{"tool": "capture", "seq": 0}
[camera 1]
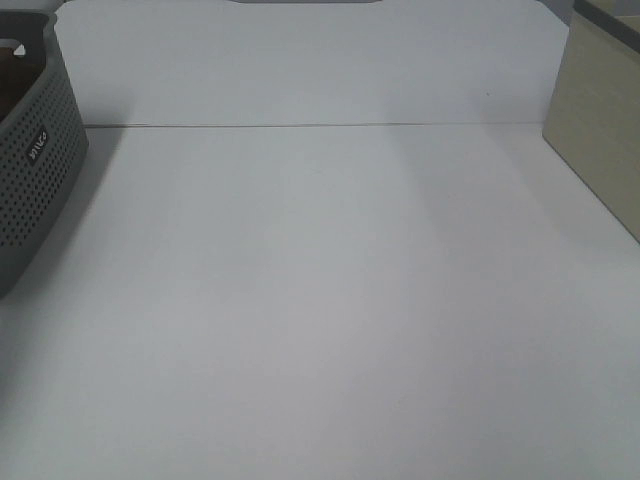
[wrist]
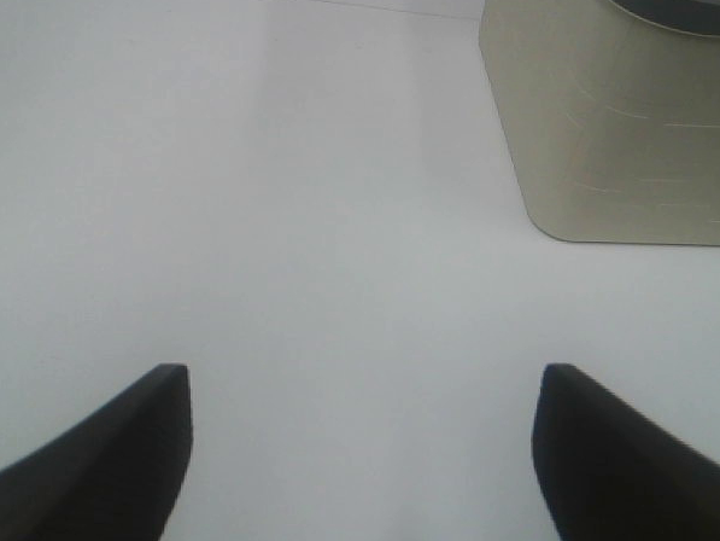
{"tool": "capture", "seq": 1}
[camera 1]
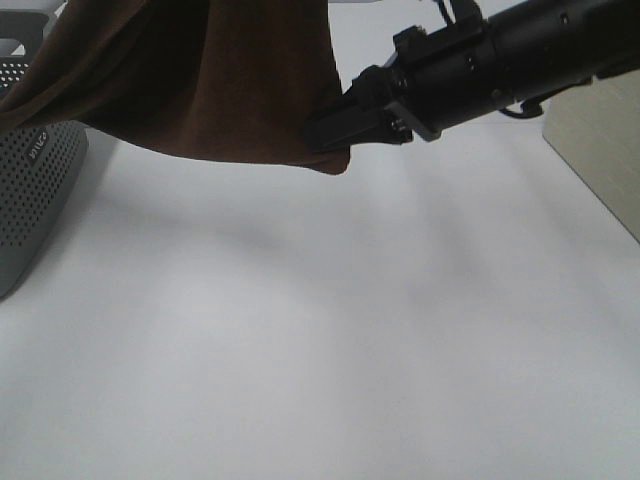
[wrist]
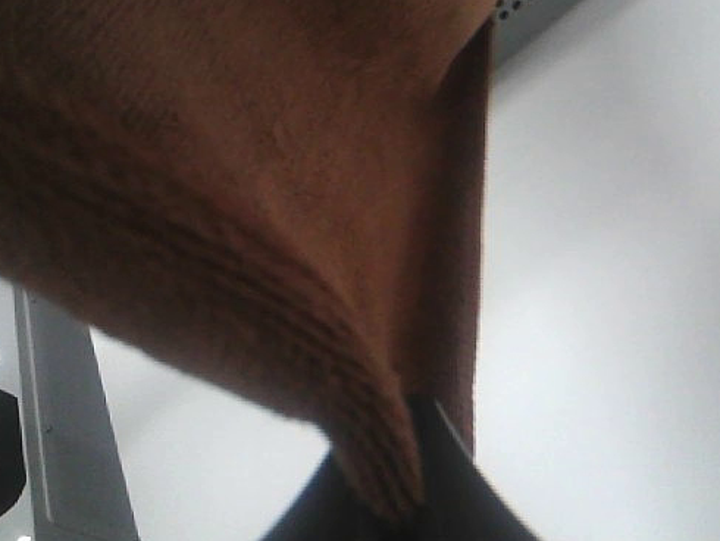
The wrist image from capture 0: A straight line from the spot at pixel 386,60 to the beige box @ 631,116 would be 29.7 centimetres long.
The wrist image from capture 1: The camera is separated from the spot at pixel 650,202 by 36.0 centimetres.
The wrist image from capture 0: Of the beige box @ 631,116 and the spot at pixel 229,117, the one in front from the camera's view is the beige box @ 631,116.
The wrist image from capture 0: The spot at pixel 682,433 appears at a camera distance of 36.3 centimetres.
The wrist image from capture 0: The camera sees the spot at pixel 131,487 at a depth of 9.4 centimetres.
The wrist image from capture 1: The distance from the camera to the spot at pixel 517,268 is 37.7 centimetres.
